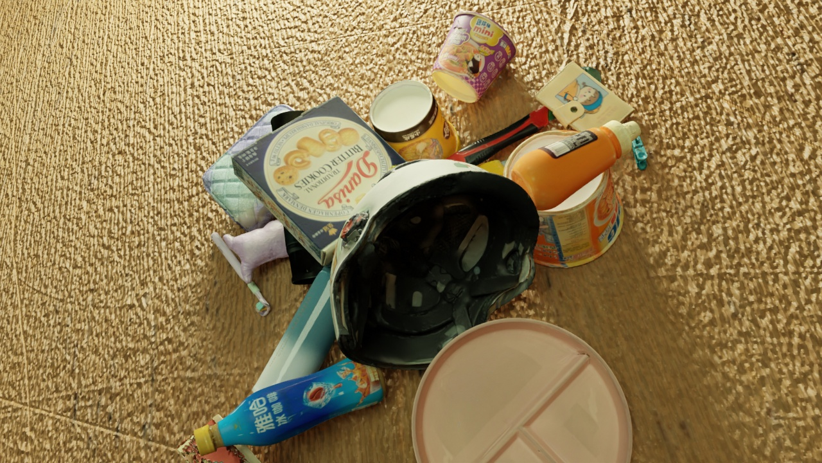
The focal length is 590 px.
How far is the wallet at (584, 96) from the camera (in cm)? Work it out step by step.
Opposite edges: (559, 71), (622, 120)
True span parallel to the image plane ~ 11.1 cm
Span in pixels = sqrt((622 - 559)**2 + (120 - 71)**2) = 80 px
Distance = focal length * true span / span in pixels = 590 * 11.1 / 80 = 81.9 cm
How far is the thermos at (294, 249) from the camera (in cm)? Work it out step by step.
Opposite edges: (285, 111), (306, 285)
True span parallel to the image plane ~ 25.1 cm
Span in pixels = sqrt((306 - 285)**2 + (285 - 111)**2) = 175 px
Distance = focal length * true span / span in pixels = 590 * 25.1 / 175 = 84.6 cm
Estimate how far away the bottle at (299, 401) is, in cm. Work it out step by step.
Opposite edges: (196, 444), (380, 375)
True span parallel to the image plane ~ 23.0 cm
Span in pixels = sqrt((380 - 196)**2 + (444 - 375)**2) = 197 px
Distance = focal length * true span / span in pixels = 590 * 23.0 / 197 = 68.9 cm
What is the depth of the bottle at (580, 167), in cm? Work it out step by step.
Opposite edges: (530, 198), (636, 122)
True span parallel to the image plane ~ 14.2 cm
Span in pixels = sqrt((636 - 530)**2 + (198 - 122)**2) = 130 px
Distance = focal length * true span / span in pixels = 590 * 14.2 / 130 = 64.4 cm
